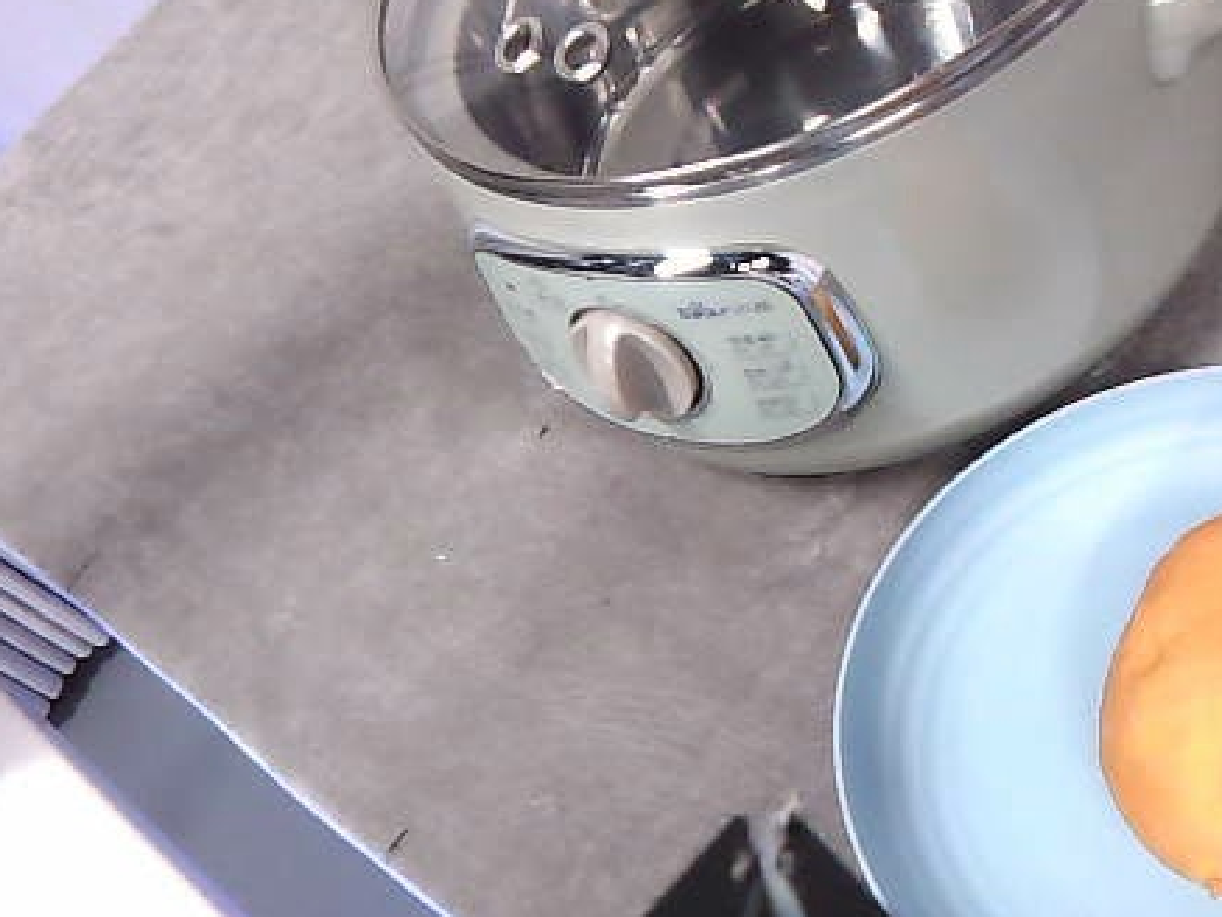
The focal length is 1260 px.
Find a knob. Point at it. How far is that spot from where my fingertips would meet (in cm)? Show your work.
Where the fingertips would meet: at (765, 848), depth ~ 13.4 cm
Knob: at (641, 373), depth ~ 34.0 cm
Forward = object depth - fingertip depth = 34.0 - 13.4 = 20.6 cm
Right of the fingertips ~ -3.4 cm
Down from the fingertips ~ -8.9 cm
Total distance = sqrt(forward**2 + right**2 + down**2) = sqrt(20.6**2 + (-3.4)**2 + (-8.9)**2) = 22.7 cm
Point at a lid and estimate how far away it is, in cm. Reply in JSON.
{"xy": [571, 71], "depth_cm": 42.1}
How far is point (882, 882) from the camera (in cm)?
32.1
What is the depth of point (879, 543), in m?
0.393
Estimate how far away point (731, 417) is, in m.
0.352
